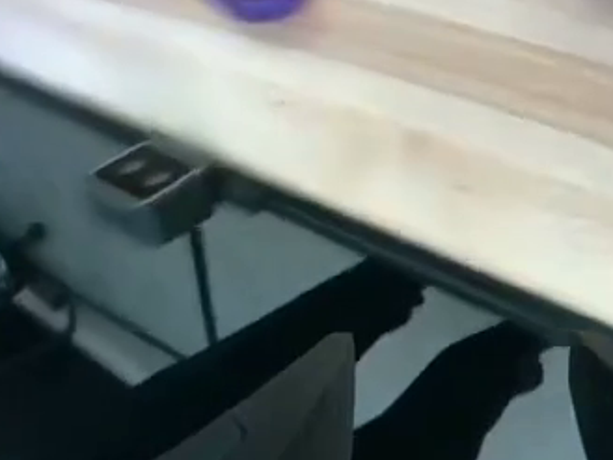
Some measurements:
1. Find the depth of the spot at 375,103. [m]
0.241 metres
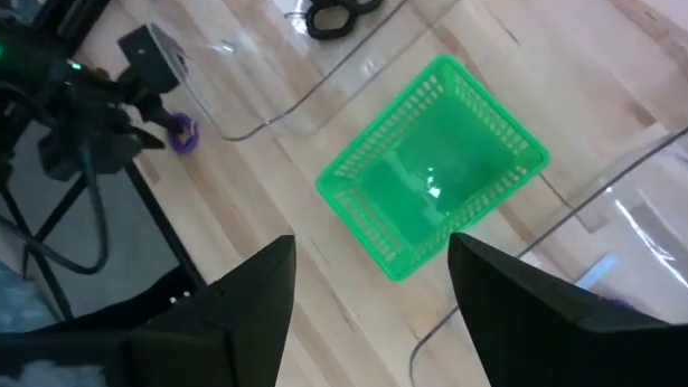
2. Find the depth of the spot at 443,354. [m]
0.340 metres
